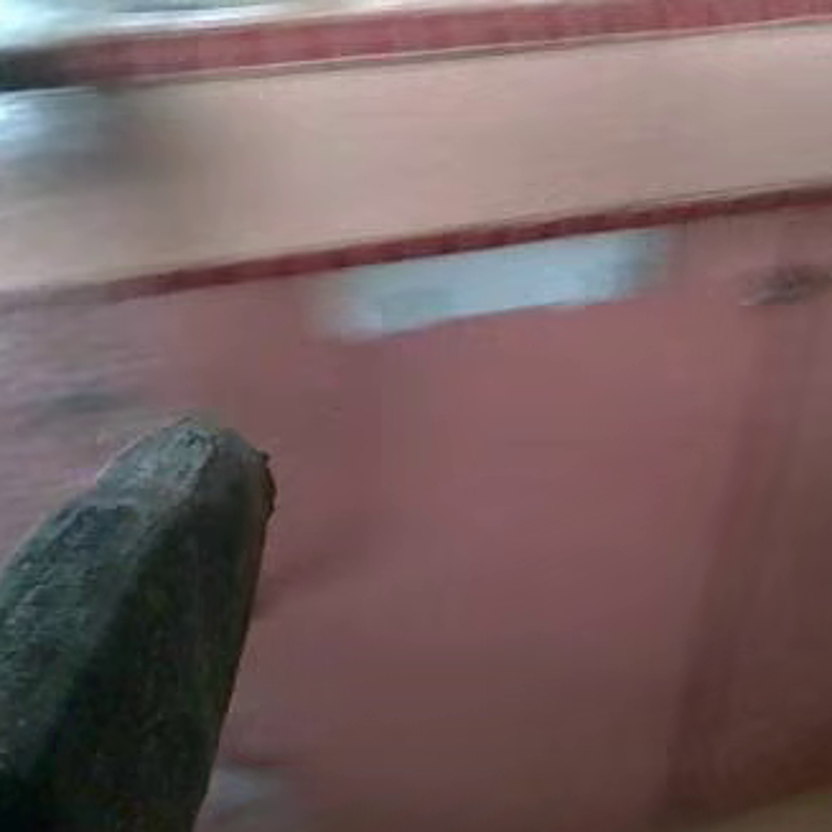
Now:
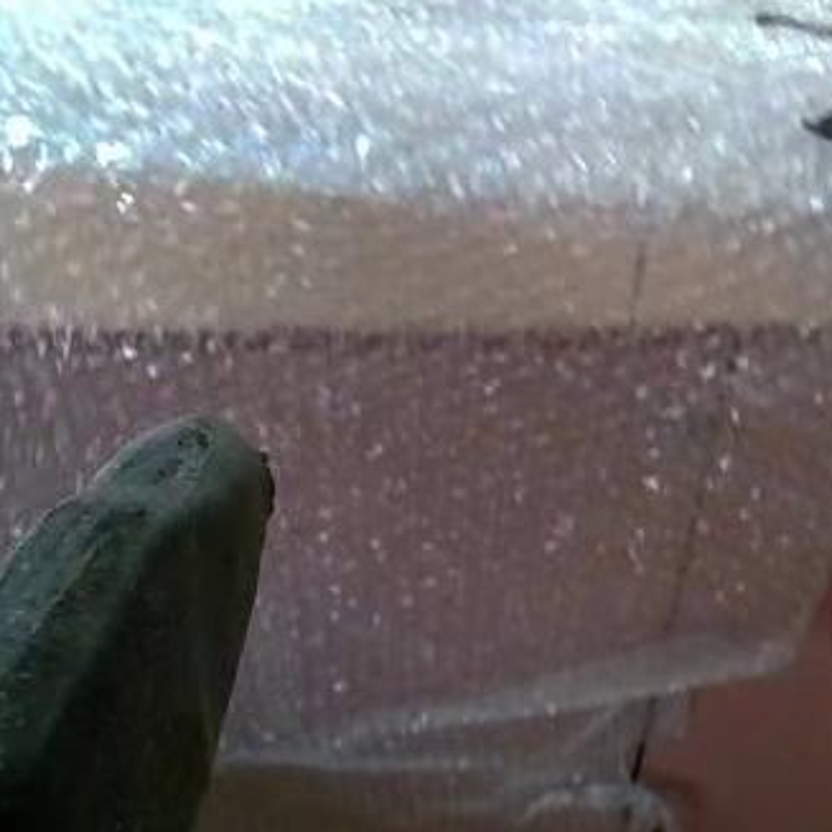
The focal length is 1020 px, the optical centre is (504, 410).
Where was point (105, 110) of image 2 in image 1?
out of view
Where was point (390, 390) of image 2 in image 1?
out of view
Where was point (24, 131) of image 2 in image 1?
out of view
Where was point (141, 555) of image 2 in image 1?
on the gripper
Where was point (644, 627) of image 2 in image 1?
hidden
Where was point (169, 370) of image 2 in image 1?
out of view
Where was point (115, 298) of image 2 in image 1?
out of view
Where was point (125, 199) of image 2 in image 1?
out of view
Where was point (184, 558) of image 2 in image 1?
on the gripper
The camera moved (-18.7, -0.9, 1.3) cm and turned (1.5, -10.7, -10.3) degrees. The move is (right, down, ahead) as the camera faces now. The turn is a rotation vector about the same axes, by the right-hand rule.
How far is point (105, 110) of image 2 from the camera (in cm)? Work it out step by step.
Match in image 1: out of view, so can't triangulate
Estimated depth ≈ 28.3 cm
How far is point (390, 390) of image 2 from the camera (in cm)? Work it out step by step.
Match in image 1: out of view, so can't triangulate
Estimated depth ≈ 35.1 cm
